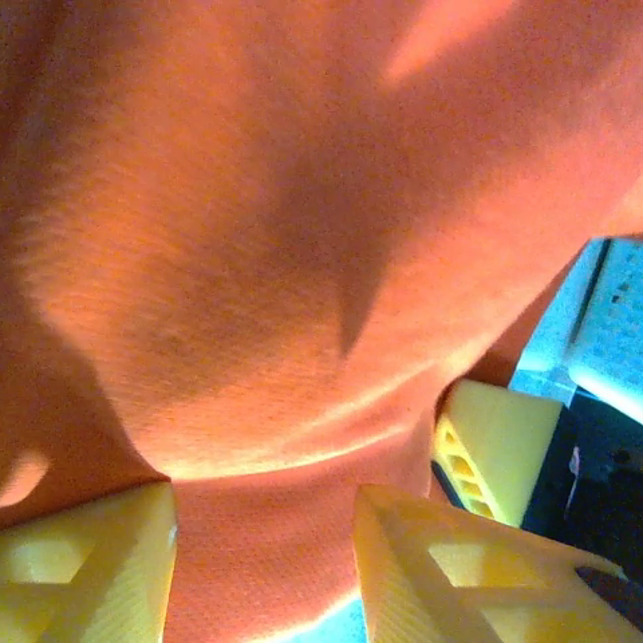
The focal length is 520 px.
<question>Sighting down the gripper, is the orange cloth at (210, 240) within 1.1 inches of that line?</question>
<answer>no</answer>
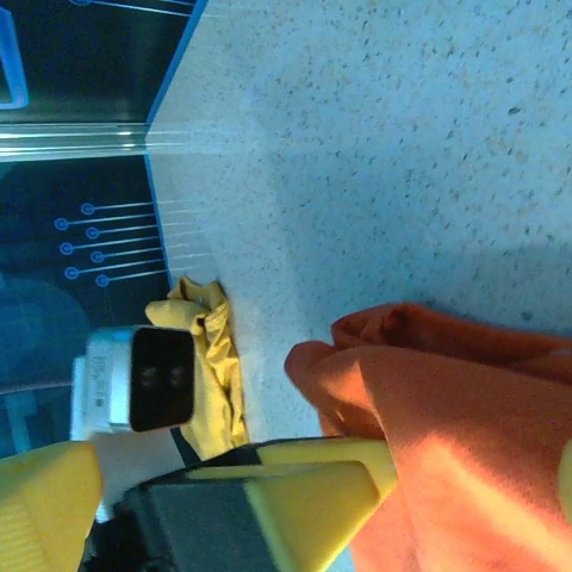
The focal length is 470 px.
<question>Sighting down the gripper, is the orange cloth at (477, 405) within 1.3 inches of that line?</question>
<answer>no</answer>
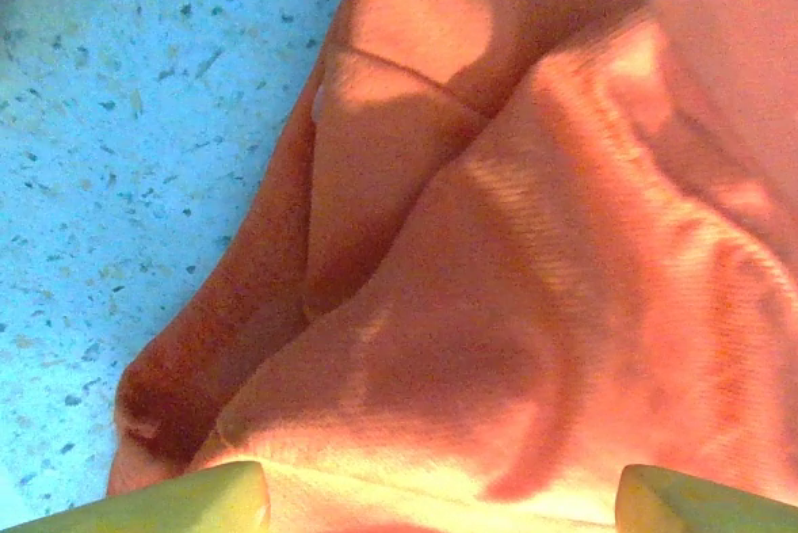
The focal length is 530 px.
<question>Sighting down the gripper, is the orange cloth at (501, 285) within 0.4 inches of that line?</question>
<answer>no</answer>
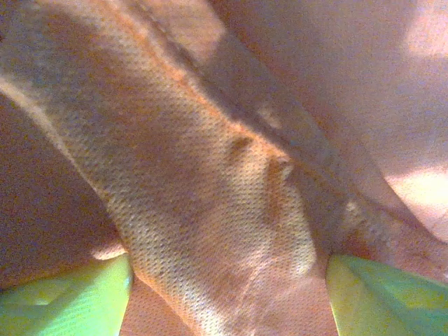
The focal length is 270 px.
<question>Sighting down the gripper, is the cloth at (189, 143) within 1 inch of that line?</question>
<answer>no</answer>
